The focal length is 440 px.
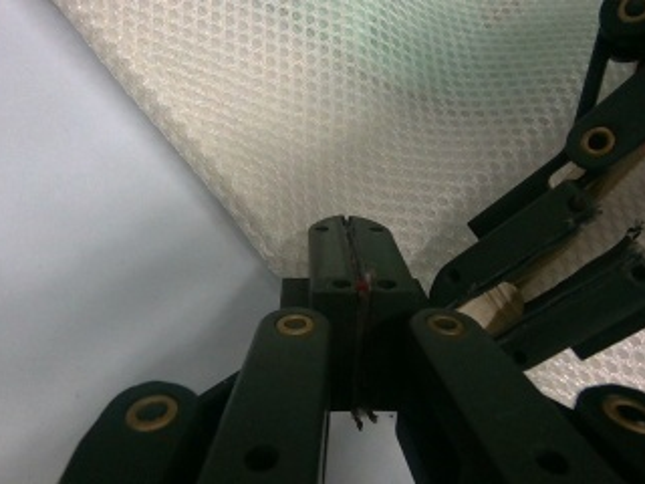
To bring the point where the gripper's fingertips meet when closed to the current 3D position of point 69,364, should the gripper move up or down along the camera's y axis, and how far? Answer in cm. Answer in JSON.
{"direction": "down", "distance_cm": 2.1}

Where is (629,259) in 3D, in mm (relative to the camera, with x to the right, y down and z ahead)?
(59, 3, 86)

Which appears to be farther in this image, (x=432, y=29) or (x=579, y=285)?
(x=432, y=29)

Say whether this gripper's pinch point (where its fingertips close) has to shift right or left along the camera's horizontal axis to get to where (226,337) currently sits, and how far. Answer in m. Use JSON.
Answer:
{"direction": "left", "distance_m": 0.029}

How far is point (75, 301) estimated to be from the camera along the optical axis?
0.335ft

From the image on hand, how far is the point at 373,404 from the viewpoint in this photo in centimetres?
7.9

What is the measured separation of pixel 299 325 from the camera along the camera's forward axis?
0.073m

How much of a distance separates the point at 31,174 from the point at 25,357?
0.049 m

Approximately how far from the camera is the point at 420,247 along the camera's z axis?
0.125 meters

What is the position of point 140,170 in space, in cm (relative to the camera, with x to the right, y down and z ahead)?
(-5.1, -2.0, 12.0)

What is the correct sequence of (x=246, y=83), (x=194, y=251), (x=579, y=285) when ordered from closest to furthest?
(x=579, y=285) → (x=194, y=251) → (x=246, y=83)

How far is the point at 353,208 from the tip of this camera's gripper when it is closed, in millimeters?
21

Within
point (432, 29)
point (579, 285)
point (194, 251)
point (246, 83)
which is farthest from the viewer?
point (432, 29)

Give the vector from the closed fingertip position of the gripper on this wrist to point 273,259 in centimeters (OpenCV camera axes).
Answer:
(-1.8, -0.2, 0.2)

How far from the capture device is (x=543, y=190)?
10.0cm

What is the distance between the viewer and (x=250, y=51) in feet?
0.447

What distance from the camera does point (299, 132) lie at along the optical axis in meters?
0.133

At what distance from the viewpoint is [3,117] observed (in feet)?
0.385

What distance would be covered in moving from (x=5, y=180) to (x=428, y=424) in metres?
0.118

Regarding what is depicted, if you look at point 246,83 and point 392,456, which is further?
point 246,83

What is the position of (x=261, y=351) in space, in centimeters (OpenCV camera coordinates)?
(-0.9, 1.6, 6.4)

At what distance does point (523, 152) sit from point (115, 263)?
122 millimetres

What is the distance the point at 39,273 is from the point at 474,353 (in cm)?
10.0

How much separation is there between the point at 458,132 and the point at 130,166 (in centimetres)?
10.1

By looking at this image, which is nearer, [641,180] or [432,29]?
[641,180]

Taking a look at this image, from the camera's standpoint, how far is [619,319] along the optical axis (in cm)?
8.8

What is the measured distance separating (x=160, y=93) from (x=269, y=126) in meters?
0.033
